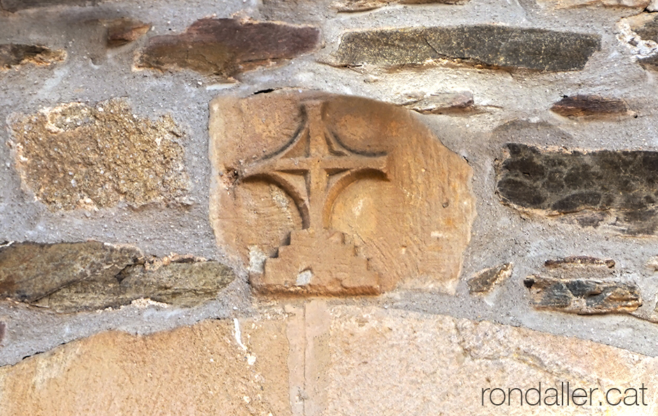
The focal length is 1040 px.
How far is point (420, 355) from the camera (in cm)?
146.0
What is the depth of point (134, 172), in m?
1.52
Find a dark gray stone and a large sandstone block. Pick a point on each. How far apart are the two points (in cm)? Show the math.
Dark gray stone: pixel (468, 47), depth ~ 155.2 cm
Large sandstone block: pixel (337, 195), depth ~ 152.0 cm
Offset in the image plane ~ 29.4 cm
Depth offset = 155.2 - 152.0 = 3.2 cm
Distance = sqrt(offset in the image plane**2 + depth offset**2) = sqrt(29.4**2 + 3.2**2) = 29.6 cm
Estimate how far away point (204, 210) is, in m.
1.51
